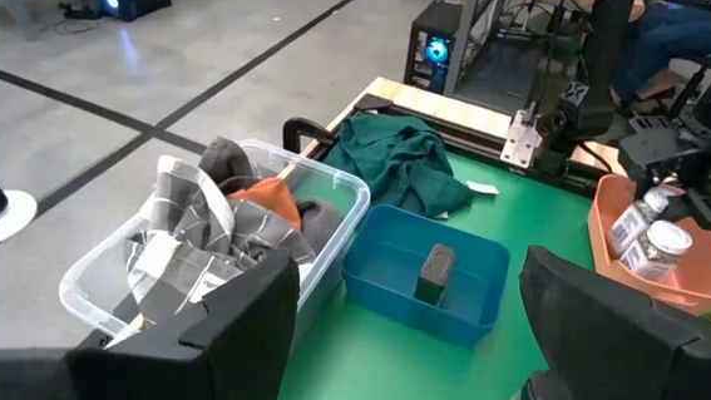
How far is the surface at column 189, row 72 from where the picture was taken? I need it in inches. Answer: 104.4 in.
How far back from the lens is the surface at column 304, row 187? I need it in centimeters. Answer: 48.0 cm.
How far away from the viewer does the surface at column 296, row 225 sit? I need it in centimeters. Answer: 43.6 cm.
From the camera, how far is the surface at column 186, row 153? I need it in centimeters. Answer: 204.9 cm.
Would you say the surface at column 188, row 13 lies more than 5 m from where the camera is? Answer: No.
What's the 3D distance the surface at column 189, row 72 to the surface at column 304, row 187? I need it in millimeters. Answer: 2529 mm.
